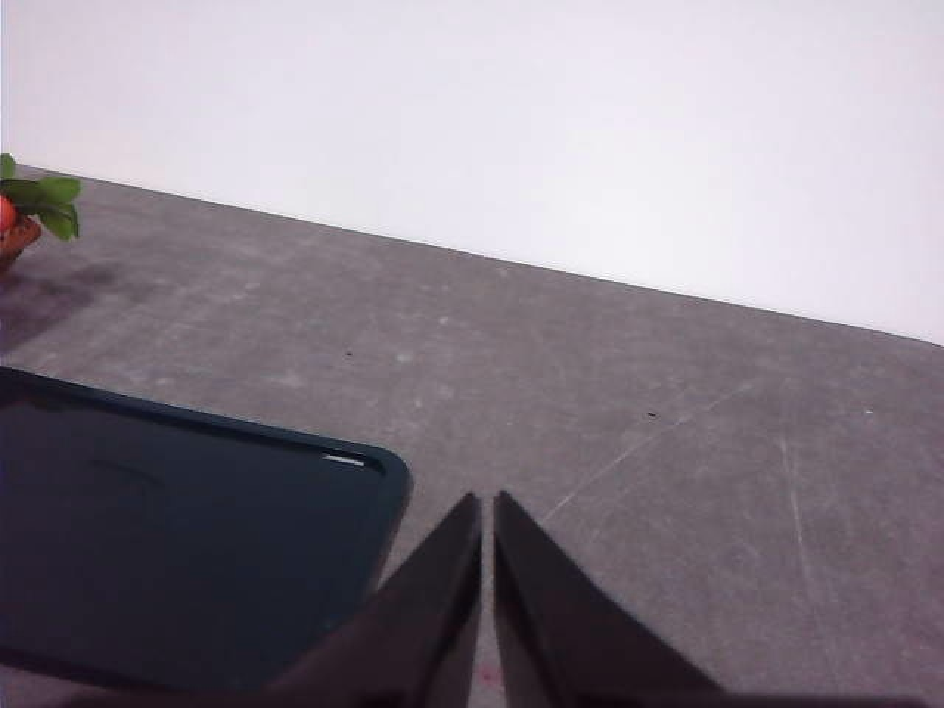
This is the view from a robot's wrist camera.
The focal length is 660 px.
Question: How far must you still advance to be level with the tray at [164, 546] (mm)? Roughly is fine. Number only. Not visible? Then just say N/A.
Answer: 140

